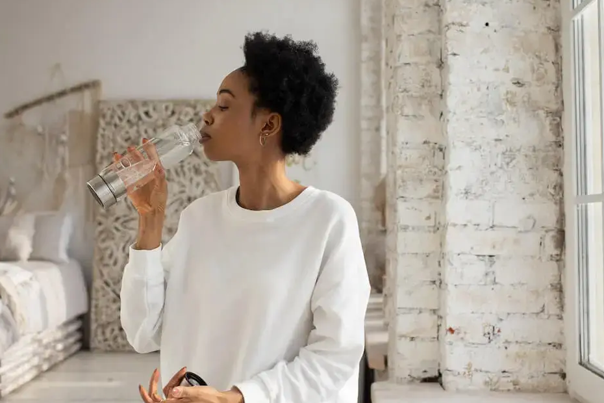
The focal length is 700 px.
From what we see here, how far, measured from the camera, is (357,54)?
5374 mm

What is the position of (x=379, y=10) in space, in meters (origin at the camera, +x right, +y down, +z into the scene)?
(0.58, -1.43, 5.22)

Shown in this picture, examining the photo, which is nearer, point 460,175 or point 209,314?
point 209,314

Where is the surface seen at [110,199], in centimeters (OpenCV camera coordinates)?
(-36, 0, 133)

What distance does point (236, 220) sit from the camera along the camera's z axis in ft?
4.67

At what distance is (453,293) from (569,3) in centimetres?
92

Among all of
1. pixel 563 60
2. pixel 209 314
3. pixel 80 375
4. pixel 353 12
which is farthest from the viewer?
pixel 353 12

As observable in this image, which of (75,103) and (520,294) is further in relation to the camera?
(75,103)

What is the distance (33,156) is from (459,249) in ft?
14.0

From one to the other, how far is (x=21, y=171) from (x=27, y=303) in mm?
1789

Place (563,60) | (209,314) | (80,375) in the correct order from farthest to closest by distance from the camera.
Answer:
(80,375), (563,60), (209,314)

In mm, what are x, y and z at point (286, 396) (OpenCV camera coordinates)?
(-27, 351, 1268)

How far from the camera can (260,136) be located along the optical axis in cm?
142

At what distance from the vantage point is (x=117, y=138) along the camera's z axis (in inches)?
210

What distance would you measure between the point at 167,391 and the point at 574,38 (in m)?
1.52

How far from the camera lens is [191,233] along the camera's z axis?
1467mm

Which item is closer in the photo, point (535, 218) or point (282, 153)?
point (282, 153)

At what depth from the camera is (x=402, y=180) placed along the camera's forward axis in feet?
7.46

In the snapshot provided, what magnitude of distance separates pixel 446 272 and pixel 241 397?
1064 millimetres

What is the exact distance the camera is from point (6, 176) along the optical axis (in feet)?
18.0

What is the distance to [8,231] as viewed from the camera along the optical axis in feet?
16.8

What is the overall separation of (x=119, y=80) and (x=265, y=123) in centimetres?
432

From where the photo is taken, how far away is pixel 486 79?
2.12 m
